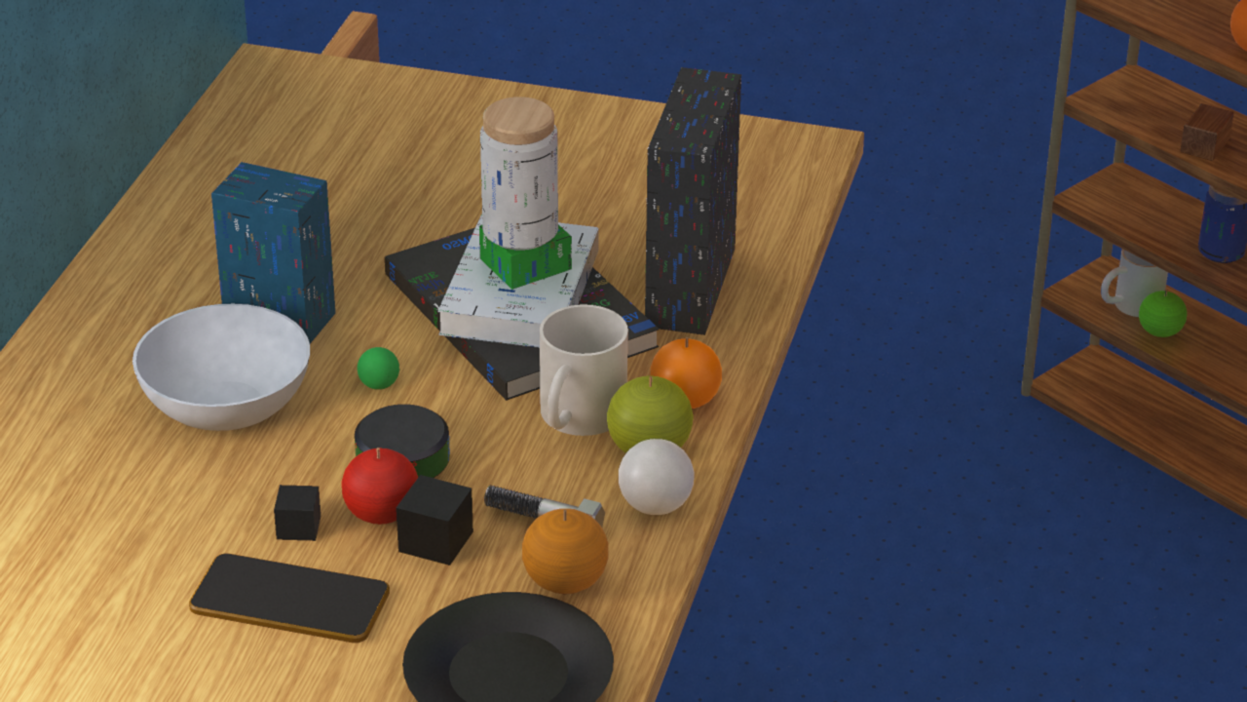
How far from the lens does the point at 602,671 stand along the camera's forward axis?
7.224 feet

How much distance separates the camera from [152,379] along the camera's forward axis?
249.9 cm

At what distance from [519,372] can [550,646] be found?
0.36 m

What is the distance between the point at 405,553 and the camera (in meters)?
2.34

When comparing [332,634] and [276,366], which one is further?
[276,366]

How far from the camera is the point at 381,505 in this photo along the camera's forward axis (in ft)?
7.67

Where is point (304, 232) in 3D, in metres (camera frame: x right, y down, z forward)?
(-0.298, -0.110, 2.526)

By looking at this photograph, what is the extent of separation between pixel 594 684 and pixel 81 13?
90.2cm

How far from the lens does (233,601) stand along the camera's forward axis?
2278mm

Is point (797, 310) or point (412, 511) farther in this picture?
point (797, 310)

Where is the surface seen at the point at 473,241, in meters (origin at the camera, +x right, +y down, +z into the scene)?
(-0.147, -0.107, 2.654)

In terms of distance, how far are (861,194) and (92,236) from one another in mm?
1801

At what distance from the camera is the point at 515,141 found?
98.31 inches

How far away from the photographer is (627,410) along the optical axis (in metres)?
2.41

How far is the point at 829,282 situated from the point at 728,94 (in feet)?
5.00

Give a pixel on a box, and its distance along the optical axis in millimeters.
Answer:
(692, 200), 2527 millimeters

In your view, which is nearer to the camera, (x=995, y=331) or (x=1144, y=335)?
(x=1144, y=335)

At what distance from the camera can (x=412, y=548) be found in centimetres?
233.6
